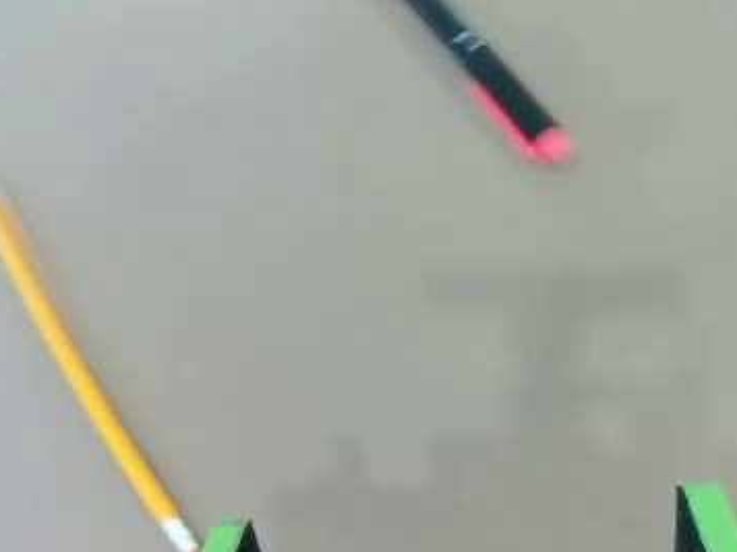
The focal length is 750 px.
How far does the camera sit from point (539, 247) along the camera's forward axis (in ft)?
0.784

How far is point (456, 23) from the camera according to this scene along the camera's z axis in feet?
0.804

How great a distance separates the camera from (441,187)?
24.9 centimetres

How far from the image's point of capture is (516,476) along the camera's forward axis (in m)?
0.234

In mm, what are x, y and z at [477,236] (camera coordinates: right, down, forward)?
(35, -13, 244)

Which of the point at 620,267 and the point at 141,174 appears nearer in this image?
the point at 620,267

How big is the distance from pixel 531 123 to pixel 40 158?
19.6 cm

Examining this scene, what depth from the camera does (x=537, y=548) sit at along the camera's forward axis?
23.0cm

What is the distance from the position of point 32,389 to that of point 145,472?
6.4 cm

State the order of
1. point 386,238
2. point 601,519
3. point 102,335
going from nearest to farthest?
point 601,519 < point 386,238 < point 102,335

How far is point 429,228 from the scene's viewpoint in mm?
248

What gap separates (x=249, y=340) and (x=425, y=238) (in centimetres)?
7.1

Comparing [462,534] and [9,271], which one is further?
[9,271]

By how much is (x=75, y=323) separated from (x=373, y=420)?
12.4cm

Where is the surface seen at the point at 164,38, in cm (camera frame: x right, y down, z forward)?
(-8.2, -9.4, 28.1)

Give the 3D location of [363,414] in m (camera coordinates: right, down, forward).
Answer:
(-0.002, 0.046, 0.248)

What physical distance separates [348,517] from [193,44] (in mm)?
185

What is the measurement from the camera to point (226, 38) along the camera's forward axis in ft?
0.900

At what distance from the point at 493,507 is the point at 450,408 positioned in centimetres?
3.6

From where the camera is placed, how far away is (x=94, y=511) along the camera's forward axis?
0.885 feet

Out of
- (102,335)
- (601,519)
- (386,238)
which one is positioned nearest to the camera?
(601,519)

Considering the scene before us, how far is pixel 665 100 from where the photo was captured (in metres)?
0.233

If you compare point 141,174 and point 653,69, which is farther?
point 141,174
